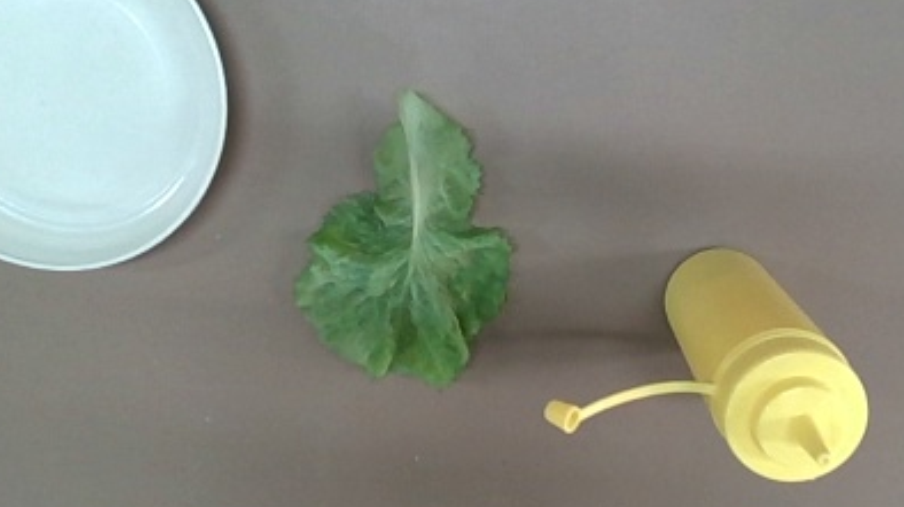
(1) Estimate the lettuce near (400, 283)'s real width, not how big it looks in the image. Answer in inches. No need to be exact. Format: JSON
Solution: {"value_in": 4}
